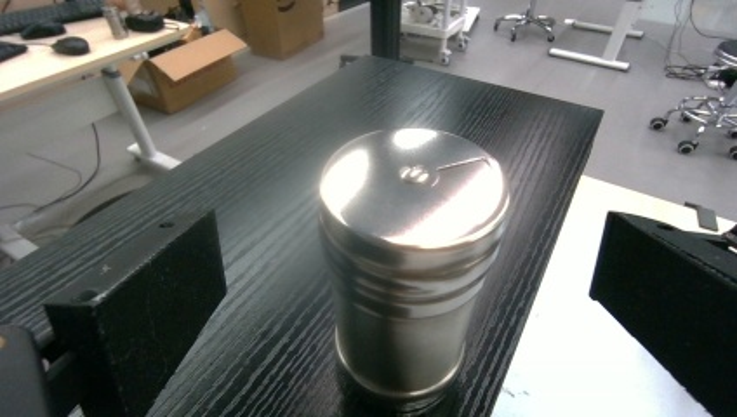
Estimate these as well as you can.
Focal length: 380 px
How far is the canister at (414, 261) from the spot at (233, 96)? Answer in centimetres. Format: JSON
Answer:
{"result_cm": 233.2}
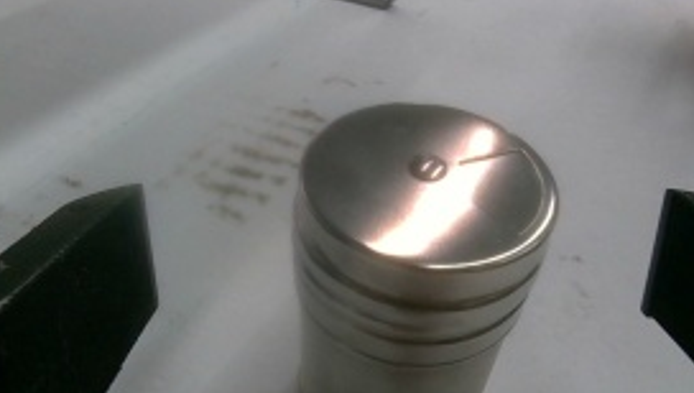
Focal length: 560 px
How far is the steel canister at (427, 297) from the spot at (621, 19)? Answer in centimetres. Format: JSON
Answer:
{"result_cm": 32.2}
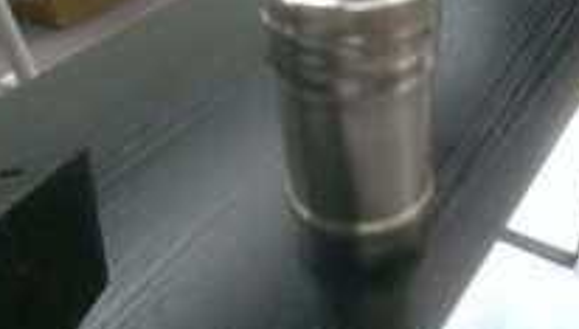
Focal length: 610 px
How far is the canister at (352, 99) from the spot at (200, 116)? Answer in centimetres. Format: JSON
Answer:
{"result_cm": 11.1}
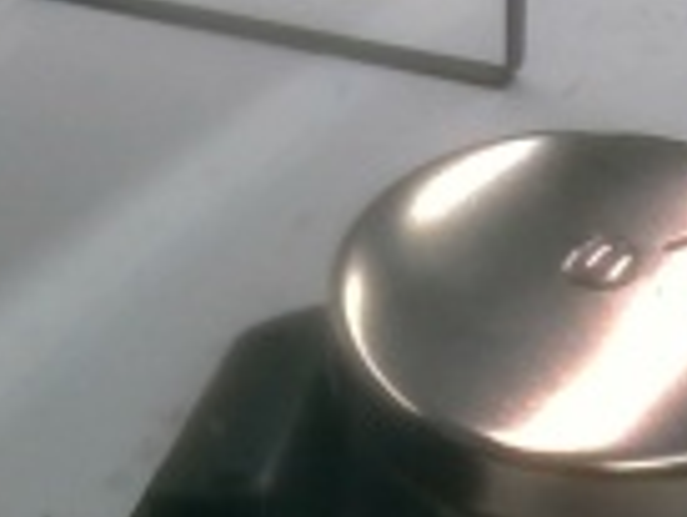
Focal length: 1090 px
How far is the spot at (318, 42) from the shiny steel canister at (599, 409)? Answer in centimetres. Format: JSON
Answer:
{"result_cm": 33.5}
